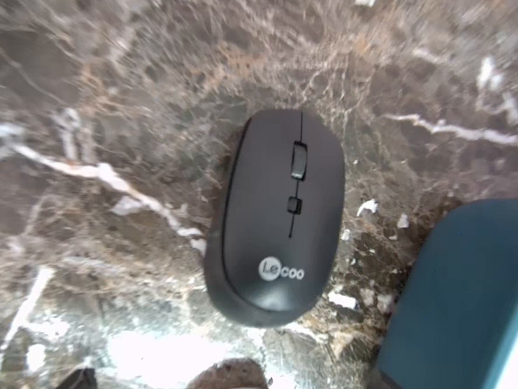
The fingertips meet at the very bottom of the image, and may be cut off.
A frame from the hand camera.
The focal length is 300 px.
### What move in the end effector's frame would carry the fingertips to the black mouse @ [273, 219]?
19 mm to the right, then 32 mm up, then 47 mm forward.

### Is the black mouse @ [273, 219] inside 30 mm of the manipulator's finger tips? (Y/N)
N.

